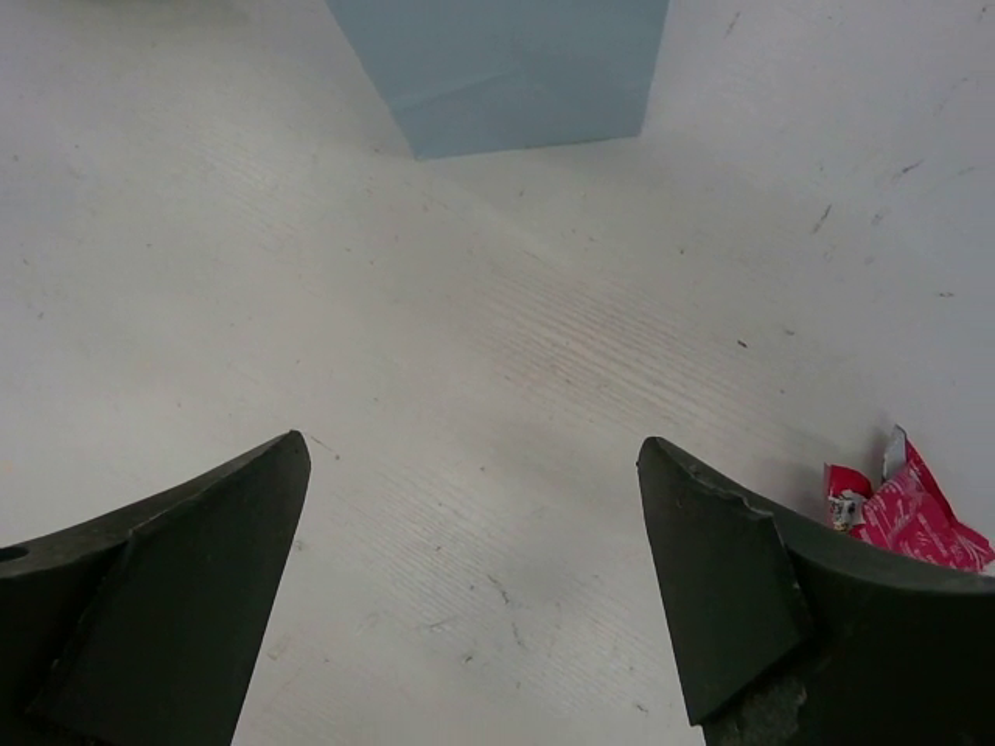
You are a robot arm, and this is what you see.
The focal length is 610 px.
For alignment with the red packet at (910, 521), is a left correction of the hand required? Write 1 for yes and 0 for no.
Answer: 0
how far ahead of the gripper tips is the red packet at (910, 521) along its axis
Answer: Roughly 0.029 metres.
